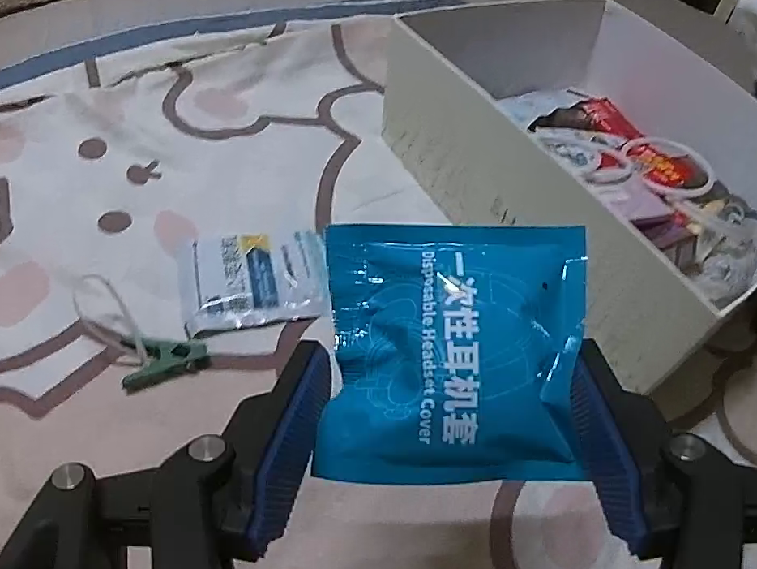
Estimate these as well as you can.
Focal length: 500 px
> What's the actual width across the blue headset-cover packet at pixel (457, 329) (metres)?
About 0.054 m across.
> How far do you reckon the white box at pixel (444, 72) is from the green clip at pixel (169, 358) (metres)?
The distance is about 0.238 m.
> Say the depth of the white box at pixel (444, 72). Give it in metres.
That's 0.313 m.
